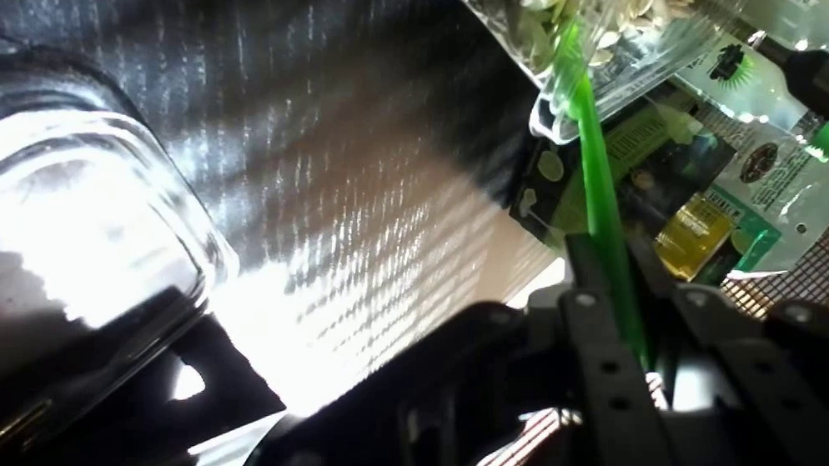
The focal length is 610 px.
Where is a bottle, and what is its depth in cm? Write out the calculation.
Location: (733, 78)
Opposite edges: (750, 123), (782, 74)
Apparent size = √((782 − 750)² + (123 − 74)²) = 59 px
True size ≈ 4.0 cm
Depth = focal length × true size ÷ apparent size = 610 × 4.0 ÷ 59 = 41.4 cm
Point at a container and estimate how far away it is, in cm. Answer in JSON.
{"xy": [99, 256], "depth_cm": 18.8}
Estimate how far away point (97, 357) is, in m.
0.218
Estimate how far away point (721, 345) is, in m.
0.103
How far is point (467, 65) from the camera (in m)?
0.291
